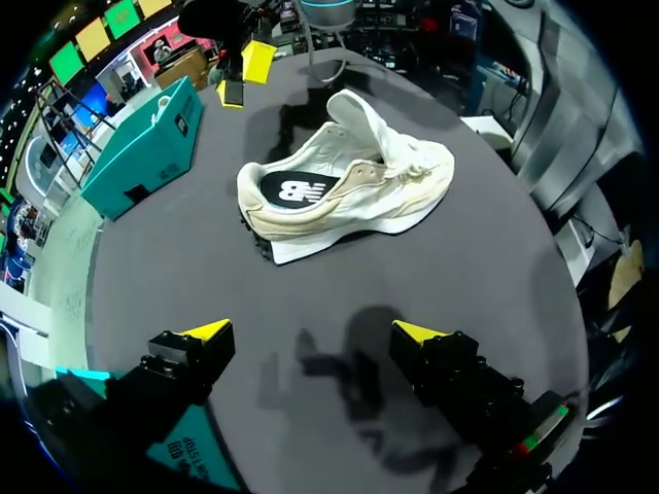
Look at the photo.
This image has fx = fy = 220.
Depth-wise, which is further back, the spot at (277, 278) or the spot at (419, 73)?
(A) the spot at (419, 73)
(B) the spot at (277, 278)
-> (A) the spot at (419, 73)
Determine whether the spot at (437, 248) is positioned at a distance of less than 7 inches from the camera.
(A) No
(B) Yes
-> (A) No
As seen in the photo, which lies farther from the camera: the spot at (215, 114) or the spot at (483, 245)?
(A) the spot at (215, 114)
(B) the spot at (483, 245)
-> (A) the spot at (215, 114)
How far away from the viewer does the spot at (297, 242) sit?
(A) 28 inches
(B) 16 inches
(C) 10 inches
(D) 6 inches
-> (C) 10 inches
